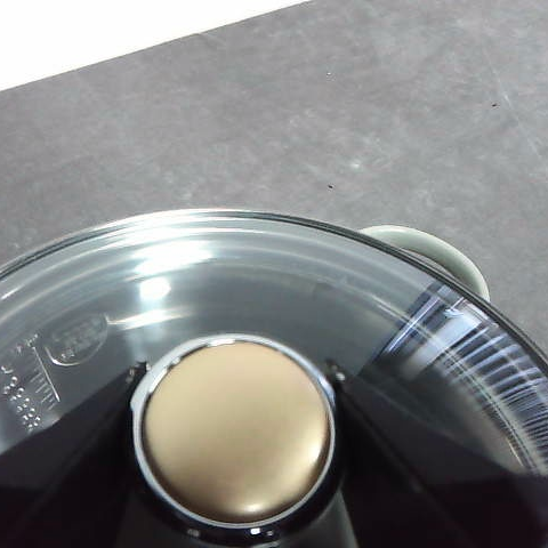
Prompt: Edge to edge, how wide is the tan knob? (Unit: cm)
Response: Approx. 4.0 cm

